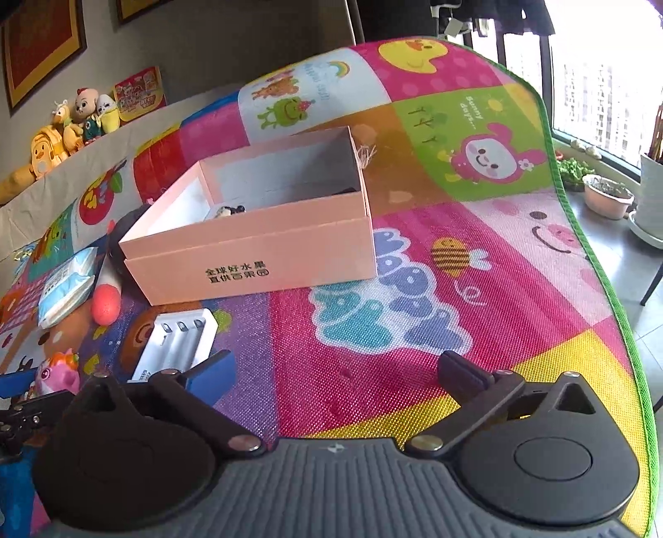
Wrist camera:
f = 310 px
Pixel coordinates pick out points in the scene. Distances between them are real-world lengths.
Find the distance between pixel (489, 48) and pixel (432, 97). Straight line: 3.021 meters.
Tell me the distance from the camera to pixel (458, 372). I'd say 0.103 meters.
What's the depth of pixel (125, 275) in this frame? Roughly 0.247 meters.
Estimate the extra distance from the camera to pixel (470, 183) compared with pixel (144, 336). It's 0.119 meters farther away.
